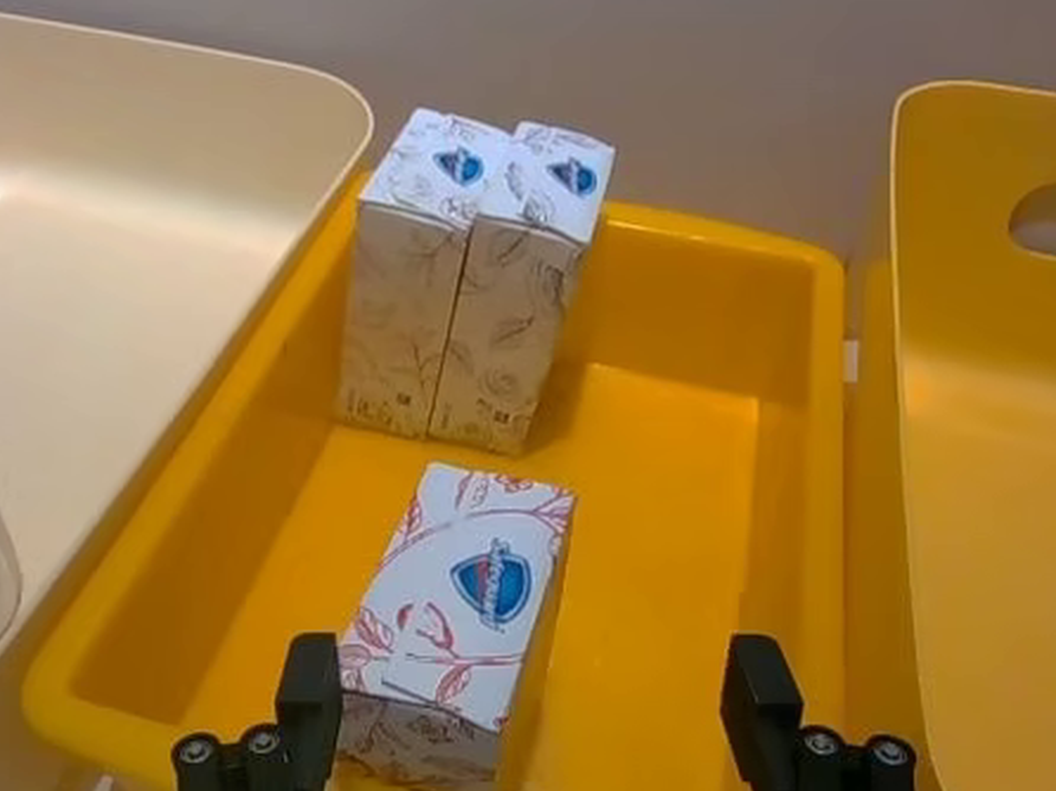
Measured along its longest side, the small carton at (538,211) is about 0.11 meters.
The small carton at (538,211) and the cream carton at (439,645) are 0.15 meters apart.
Edge to edge, the small carton at (538,211) spans 0.03 meters.
The camera sees the small yellow bin at (692,408) at a depth of 0.37 meters.
